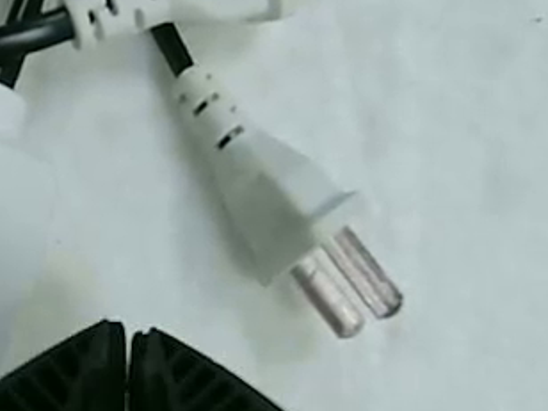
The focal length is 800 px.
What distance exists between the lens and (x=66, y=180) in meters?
0.137

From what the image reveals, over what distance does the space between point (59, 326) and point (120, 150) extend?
0.107ft

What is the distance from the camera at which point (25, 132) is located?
0.135 metres

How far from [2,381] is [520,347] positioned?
97mm

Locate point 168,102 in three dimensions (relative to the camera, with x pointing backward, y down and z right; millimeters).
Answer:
(-142, -18, -19)

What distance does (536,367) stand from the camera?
0.513 ft

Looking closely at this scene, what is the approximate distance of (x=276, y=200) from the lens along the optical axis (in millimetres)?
126

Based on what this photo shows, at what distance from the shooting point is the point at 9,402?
10.3 cm

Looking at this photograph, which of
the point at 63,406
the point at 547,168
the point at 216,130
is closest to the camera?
the point at 63,406

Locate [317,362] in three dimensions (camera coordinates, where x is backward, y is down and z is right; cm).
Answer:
(-14.6, 2.8, 0.8)

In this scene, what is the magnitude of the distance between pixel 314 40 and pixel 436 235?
0.042 metres

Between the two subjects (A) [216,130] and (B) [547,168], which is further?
(B) [547,168]

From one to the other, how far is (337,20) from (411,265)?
47 mm

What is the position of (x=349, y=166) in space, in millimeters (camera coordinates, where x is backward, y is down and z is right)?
(-150, -7, 14)

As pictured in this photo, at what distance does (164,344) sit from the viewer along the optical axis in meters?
0.122

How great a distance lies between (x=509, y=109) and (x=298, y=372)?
63 mm

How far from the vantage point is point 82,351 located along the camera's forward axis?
0.119 m

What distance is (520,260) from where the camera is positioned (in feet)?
0.515

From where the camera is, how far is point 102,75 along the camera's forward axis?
139 mm

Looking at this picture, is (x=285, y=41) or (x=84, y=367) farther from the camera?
(x=285, y=41)

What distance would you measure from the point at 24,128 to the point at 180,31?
33mm

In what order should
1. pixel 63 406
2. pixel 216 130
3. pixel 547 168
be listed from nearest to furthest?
pixel 63 406
pixel 216 130
pixel 547 168

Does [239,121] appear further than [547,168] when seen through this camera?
No
